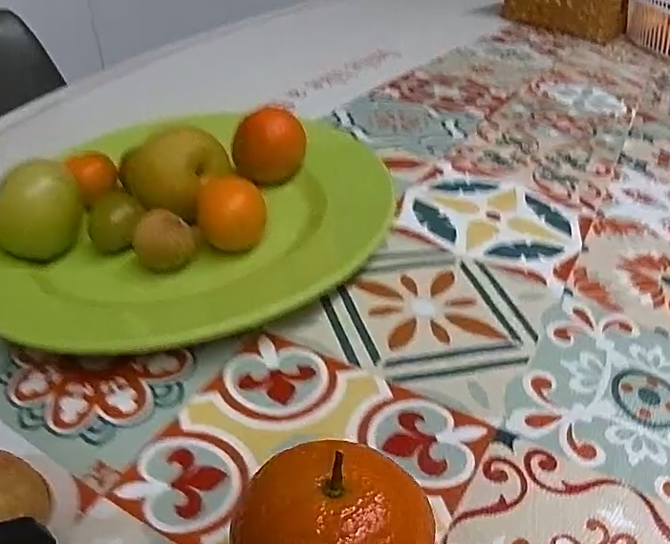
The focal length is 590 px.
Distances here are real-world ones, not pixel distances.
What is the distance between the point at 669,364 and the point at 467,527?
12.4 centimetres

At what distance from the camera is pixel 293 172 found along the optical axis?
31.6 cm

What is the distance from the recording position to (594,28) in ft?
2.353

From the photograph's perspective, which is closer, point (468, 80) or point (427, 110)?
point (427, 110)

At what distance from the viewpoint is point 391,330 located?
0.761 ft

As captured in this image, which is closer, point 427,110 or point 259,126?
point 259,126

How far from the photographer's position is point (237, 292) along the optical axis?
0.756 feet

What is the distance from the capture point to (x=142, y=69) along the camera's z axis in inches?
22.17

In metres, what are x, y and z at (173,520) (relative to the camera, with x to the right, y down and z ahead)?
(-0.050, 0.074, 0.162)

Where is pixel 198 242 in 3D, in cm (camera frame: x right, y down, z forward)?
(-6.4, -1.5, 27.4)

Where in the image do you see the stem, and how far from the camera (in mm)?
(334, 484), 95 mm

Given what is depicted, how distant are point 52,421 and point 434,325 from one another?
15.3 cm

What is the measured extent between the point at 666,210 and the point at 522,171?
0.096 m

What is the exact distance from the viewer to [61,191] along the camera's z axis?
0.255 m

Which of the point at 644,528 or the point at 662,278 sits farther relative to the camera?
the point at 662,278

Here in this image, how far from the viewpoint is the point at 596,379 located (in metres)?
0.212

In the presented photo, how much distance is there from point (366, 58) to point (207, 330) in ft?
1.405

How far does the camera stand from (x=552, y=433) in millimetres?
190
